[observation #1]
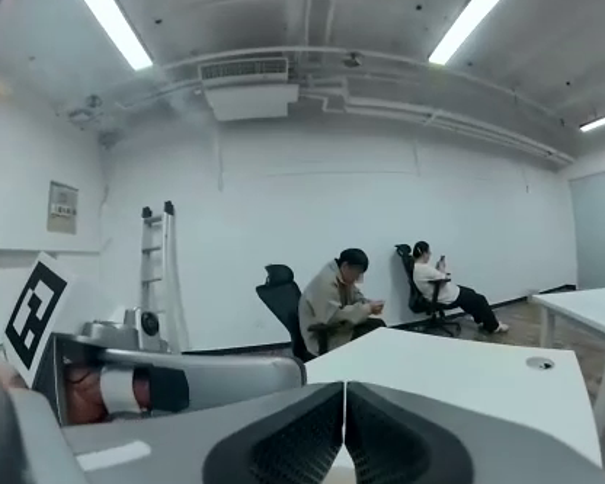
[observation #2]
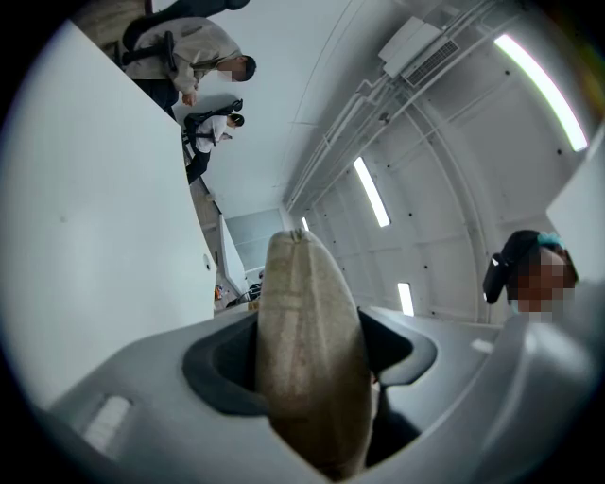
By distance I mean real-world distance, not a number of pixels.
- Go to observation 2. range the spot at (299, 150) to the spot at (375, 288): 3.91 meters
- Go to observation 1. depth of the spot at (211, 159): 2.60 meters
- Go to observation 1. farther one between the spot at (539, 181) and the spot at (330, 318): The spot at (539, 181)
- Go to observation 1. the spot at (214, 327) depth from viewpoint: 2.41 meters
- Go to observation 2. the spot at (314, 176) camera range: 3.81 meters
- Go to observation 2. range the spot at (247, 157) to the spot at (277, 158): 0.68 meters
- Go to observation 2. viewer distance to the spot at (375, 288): 3.43 meters
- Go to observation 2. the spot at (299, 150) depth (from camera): 2.99 meters
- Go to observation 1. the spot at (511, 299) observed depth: 2.36 meters
